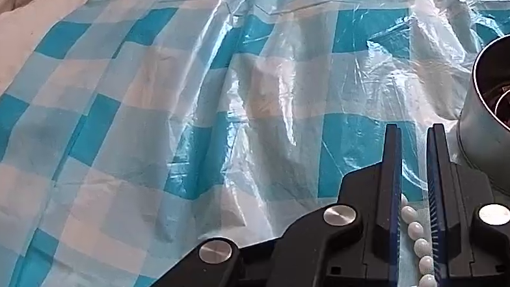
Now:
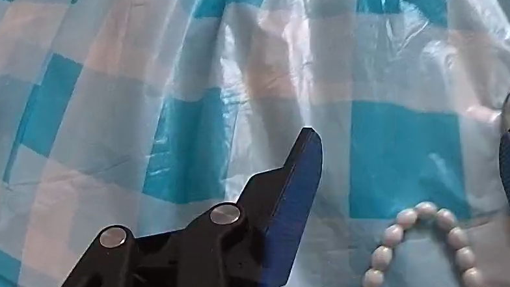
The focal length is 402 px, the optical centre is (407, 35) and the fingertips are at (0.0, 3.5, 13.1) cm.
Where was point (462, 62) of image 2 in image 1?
[421, 84]
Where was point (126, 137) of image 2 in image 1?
[153, 151]
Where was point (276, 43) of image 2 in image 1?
[270, 79]
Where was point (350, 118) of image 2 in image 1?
[322, 127]
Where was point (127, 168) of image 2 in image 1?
[152, 173]
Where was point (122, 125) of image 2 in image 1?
[150, 143]
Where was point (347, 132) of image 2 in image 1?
[319, 137]
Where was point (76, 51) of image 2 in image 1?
[116, 92]
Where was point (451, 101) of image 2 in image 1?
[409, 113]
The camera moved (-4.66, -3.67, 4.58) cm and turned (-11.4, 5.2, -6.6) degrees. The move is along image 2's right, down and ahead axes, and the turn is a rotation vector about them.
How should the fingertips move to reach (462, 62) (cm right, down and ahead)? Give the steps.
Match in image 1: (421, 84)
Lens distortion: small
Corrected for the turn = (421, 84) rotated by (11.4, -5.2, 6.6) degrees = (383, 3)
Disparity in x = 383 - 462 = -79 px
Pixels from centre = 383 - 407 = -24 px
Depth = (focal length * move right - pixels from centre * move ahead) / disparity = (402 * (-4.66) - (-24) * 4.58) / (-79) = (-1873.32 - (-109.92)) / (-79) = -1763.4 / (-79) = 22.3 cm
Right of the camera = (x - centre x) * depth / focal length = (462 - 407) * 22.3 / 402 = 3.1 cm
Down from the camera = (y - centre y) * depth / focal length = (62 - 35) * 22.3 / 402 = 1.5 cm
From the fingertips = (right, down, depth) - fingertips = (3.1, 1.5, 22.3) - (0.0, 3.5, 13.1) = (3.1, -2.0, 9.2) cm
Is that point where the fingertips would close? no
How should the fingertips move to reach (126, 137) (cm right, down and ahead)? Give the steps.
Match in image 1: (153, 151)
Lens distortion: noticeable, but triangulation still works here
Corrected for the turn = (153, 151) rotated by (11.4, -5.2, 6.6) degrees = (100, 40)
Disparity in y = 40 - 137 = -97 px
Pixels from centre = 40 - 35 = 5 px
Depth = (focal length * move down - pixels from centre * move ahead) / disparity = (402 * (-3.67) - 5 * 4.58) / (-97) = (-1475.34 - 22.9) / (-97) = -1498.24 / (-97) = 15.4 cm
Right of the camera: about -13.5 cm
Down from the camera: about 4.9 cm
From the fingertips = (right, down, depth) - fingertips = (-13.5, 4.9, 15.4) - (0.0, 3.5, 13.1) = (-13.5, 1.4, 2.3) cm
Is that point where the fingertips would close? no
